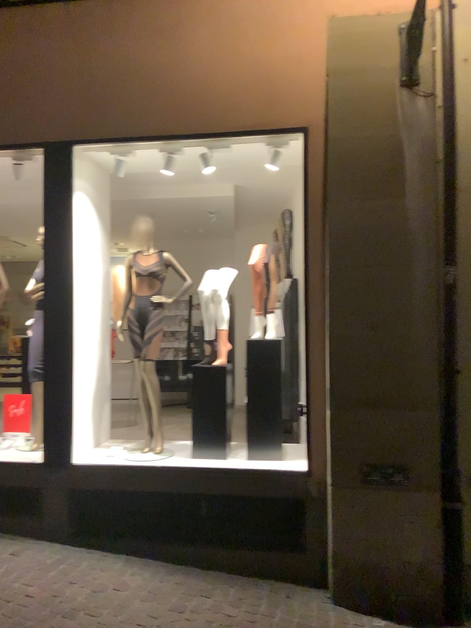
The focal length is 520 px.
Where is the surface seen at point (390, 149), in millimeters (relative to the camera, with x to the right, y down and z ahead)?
(1050, -1063, 3516)

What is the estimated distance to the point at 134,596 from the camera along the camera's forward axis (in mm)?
3154

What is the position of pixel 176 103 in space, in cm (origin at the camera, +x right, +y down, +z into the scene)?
(-42, -148, 378)

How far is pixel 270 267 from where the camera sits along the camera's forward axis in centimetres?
409

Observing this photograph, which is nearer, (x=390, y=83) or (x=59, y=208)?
(x=390, y=83)

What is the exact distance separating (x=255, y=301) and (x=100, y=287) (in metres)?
1.38

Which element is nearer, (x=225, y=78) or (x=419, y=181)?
(x=419, y=181)

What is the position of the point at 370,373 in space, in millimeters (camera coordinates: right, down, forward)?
(893, 432, 3422)

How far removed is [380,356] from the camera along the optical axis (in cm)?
342

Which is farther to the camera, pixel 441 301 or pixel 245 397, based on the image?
pixel 245 397

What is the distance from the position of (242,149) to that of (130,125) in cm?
85

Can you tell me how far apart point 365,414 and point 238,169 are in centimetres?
237

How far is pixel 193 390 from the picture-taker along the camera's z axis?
3.95 metres

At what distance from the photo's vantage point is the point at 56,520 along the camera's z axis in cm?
382

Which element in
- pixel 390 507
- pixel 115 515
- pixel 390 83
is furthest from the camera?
pixel 115 515

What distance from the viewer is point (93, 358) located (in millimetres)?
4273

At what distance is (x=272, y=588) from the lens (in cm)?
339

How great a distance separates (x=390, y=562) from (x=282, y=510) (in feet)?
2.67

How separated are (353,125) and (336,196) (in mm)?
505

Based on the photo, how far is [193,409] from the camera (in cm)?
395

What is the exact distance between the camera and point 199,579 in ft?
11.3

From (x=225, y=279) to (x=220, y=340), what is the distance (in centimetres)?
49

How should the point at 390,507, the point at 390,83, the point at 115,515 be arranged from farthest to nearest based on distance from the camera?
the point at 115,515
the point at 390,83
the point at 390,507
